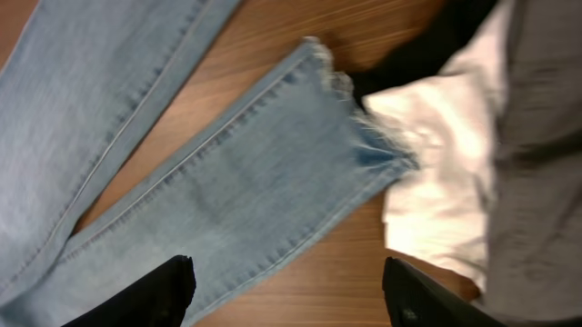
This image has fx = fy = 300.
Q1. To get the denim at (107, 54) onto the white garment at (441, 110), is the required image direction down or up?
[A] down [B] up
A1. A

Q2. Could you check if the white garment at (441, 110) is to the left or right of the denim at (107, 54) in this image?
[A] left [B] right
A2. B

